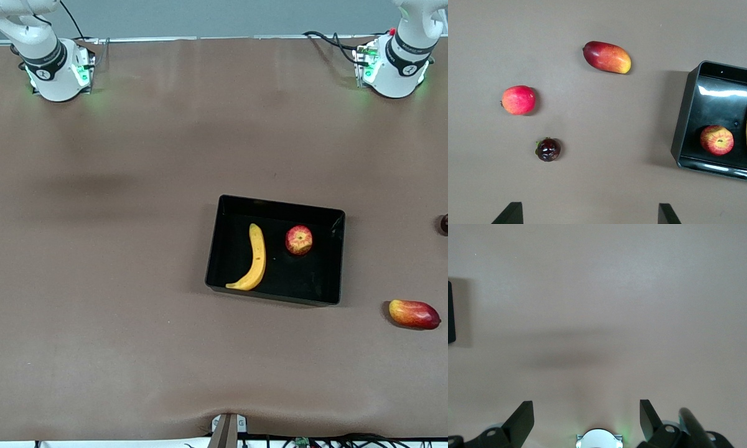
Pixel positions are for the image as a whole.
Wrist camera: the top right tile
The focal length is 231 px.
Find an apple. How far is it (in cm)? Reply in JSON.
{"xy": [716, 141], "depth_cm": 54.2}
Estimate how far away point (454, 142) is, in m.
0.64
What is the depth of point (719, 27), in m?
0.57
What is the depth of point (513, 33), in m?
0.60
